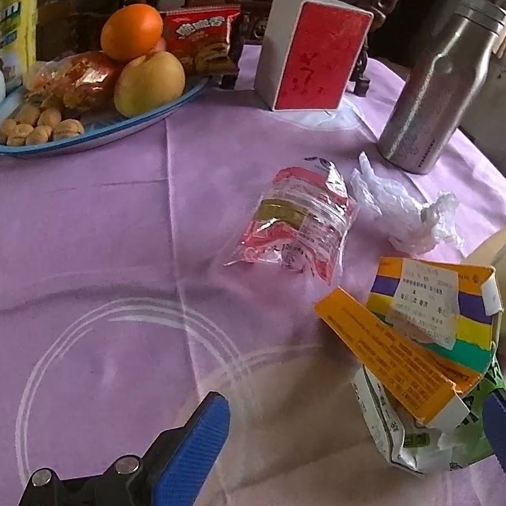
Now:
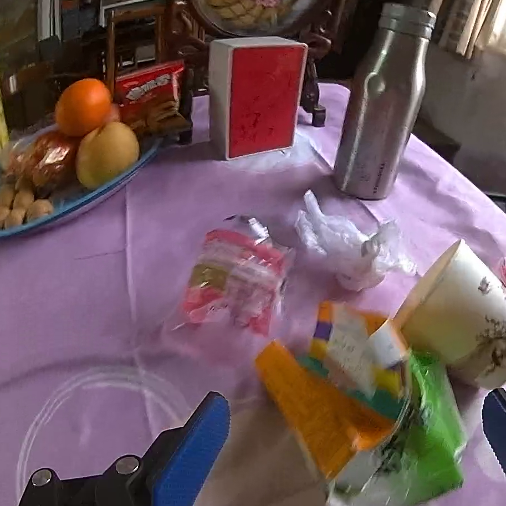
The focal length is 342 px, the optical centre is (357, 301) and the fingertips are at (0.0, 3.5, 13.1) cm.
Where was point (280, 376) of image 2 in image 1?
[352, 321]
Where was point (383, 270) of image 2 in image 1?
[440, 238]
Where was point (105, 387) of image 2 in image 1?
[137, 321]
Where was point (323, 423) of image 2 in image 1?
[407, 371]
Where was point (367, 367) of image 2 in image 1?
[448, 319]
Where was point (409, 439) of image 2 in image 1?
[477, 395]
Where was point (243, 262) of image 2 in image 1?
[320, 204]
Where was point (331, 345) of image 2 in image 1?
[397, 299]
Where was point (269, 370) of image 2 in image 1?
[335, 316]
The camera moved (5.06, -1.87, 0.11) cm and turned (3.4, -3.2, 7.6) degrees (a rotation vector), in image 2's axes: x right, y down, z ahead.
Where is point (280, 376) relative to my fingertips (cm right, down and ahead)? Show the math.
Match in image 1: (352, 321)
Lens distortion: small
With the camera's turn undone = (352, 321) rotated by (-3.4, 3.2, -7.6) degrees = (375, 341)
Parallax in x = 375 − 280 = 95 px
Pixels from centre = 375 − 357 = 18 px
Depth = (focal length × move right − pixels from centre × move ahead) ÷ parallax = (342 × 5.06 − 18 × 0.11) ÷ 95 = (1730.52 − 1.98) ÷ 95 = 1728.54 ÷ 95 = 18.2 cm
Right of the camera = (x − centre x) × depth ÷ focal length = (280 − 357) × 18.2 ÷ 342 = -4.1 cm
Down from the camera = (y − centre y) × depth ÷ focal length = (376 − 301) × 18.2 ÷ 342 = 4.0 cm
From the fingertips = (right, down, depth) − fingertips = (-4.1, 4.0, 18.2) − (0.0, 3.5, 13.1) = (-4.1, 0.5, 5.1) cm
Would closing now pinch that exact spot? no
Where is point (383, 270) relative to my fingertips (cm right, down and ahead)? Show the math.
Match in image 1: (440, 238)
Lens distortion: small
With the camera's turn undone = (440, 238) rotated by (-3.4, 3.2, -7.6) degrees = (452, 246)
Parallax in x = 452 − 383 = 69 px
Pixels from centre = 452 − 357 = 95 px
Depth = (focal length × move right − pixels from centre × move ahead) ÷ parallax = (342 × 5.06 − 95 × 0.11) ÷ 69 = (1730.52 − 10.45) ÷ 69 = 1720.07 ÷ 69 = 24.9 cm
Right of the camera = (x − centre x) × depth ÷ focal length = (383 − 357) × 24.9 ÷ 342 = 1.9 cm
Down from the camera = (y − centre y) × depth ÷ focal length = (270 − 301) × 24.9 ÷ 342 = -2.3 cm
From the fingertips = (right, down, depth) − fingertips = (1.9, -2.3, 24.9) − (0.0, 3.5, 13.1) = (1.9, -5.8, 11.8) cm
Would closing now pinch that exact spot? no
